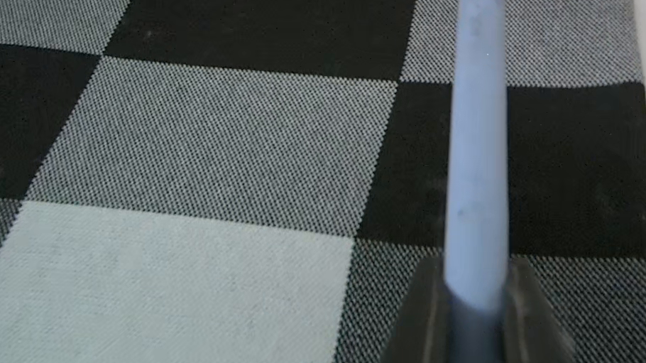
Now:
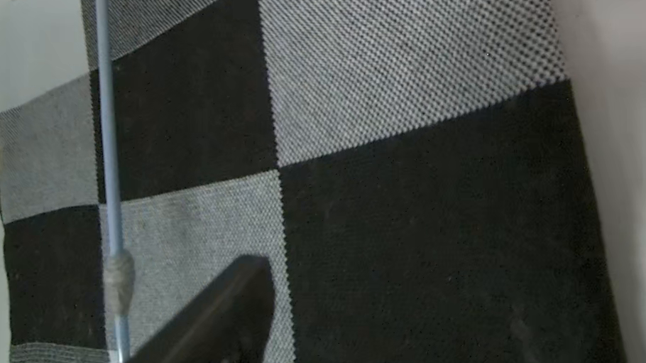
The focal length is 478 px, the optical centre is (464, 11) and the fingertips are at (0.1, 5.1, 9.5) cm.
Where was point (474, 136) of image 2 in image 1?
[583, 99]
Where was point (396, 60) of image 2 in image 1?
[533, 47]
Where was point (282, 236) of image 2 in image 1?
[383, 127]
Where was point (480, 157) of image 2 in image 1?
[585, 109]
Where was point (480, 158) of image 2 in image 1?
[585, 110]
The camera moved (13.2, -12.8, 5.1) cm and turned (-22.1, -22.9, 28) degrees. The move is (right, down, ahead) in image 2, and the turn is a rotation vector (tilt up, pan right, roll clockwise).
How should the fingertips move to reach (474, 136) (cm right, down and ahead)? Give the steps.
Same point in image 1: (583, 99)
Lens distortion: small
With the camera's turn undone = (583, 99) rotated by (22.1, 22.9, -28) degrees = (811, -224)
Parallax in y = -224 - 136 = -360 px
Pixels from centre = -224 - 11 = -235 px
Depth = (focal length · move down - pixels from centre · move ahead) / parallax = (478 · (-12.8) - (-235) · 5.1) / (-360) = (-6118.4 - (-1198.5)) / (-360) = -4919.9 / (-360) = 13.7 cm
Right of the camera ≈ 0.3 cm
Down from the camera ≈ 3.4 cm
Offset = (right, down, depth) - fingertips = (0.3, 3.4, 13.7) - (0.1, 5.1, 9.5) = (0.2, -1.7, 4.2) cm
Between the fingers? no
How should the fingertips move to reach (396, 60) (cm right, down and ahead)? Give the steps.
Same point in image 1: (533, 47)
Lens distortion: small
With the camera's turn undone = (533, 47) rotated by (22.1, 22.9, -28) degrees = (719, -248)
Parallax in x = 719 - 396 = 323 px
Pixels from centre = 719 - 464 = 255 px
Depth = (focal length · move right - pixels from centre · move ahead) / parallax = (478 · 13.2 - 255 · 5.1) / 323 = (6309.6 - 1300.5) / 323 = 5009.1 / 323 = 15.5 cm
Right of the camera = (x - centre x) · depth / focal length = (396 - 464) · 15.5 / 478 = -2.2 cm
Down from the camera = (y - centre y) · depth / focal length = (60 - 11) · 15.5 / 478 = 1.6 cm
Offset = (right, down, depth) - fingertips = (-2.2, 1.6, 15.5) - (0.1, 5.1, 9.5) = (-2.3, -3.5, 6.0) cm
Between the fingers? no
